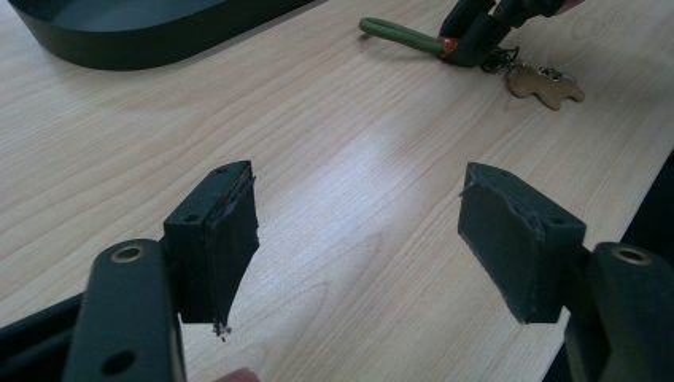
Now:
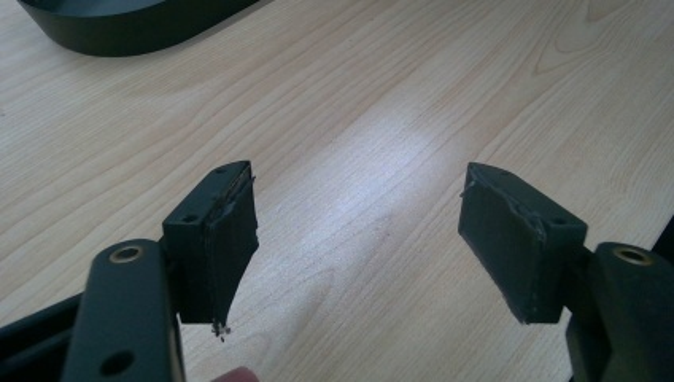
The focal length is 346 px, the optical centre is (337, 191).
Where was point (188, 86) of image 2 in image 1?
[186, 103]
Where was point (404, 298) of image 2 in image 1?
[393, 310]
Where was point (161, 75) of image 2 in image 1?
[159, 91]
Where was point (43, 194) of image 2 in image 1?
[34, 204]
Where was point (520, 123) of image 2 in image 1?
[494, 153]
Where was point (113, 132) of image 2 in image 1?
[109, 144]
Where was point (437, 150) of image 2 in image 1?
[422, 175]
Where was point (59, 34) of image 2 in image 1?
[56, 45]
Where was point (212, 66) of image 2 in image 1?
[210, 85]
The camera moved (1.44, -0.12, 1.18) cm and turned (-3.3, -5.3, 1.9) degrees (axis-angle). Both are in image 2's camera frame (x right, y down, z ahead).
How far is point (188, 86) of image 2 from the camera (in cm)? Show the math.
Same point in image 1: (186, 103)
Lens distortion: small
With the camera's turn undone = (186, 103) rotated by (3.3, 5.3, -1.9) degrees = (218, 89)
Parallax in x = 218 − 188 = 30 px
Pixels from centre = 218 − 337 = -119 px
Depth = (focal length × move right − pixels from centre × move ahead) ÷ parallax = (346 × 1.44 − (-119) × 1.18) ÷ 30 = (498.24 − (-140.42)) ÷ 30 = 638.66 ÷ 30 = 21.3 cm
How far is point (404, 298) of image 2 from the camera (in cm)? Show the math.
Same point in image 1: (393, 310)
Lens distortion: small
With the camera's turn undone = (393, 310) rotated by (3.3, 5.3, -1.9) degrees = (429, 288)
Parallax in x = 429 − 404 = 25 px
Pixels from centre = 429 − 337 = 92 px
Depth = (focal length × move right − pixels from centre × move ahead) ÷ parallax = (346 × 1.44 − 92 × 1.18) ÷ 25 = (498.24 − 108.56) ÷ 25 = 389.68 ÷ 25 = 15.6 cm
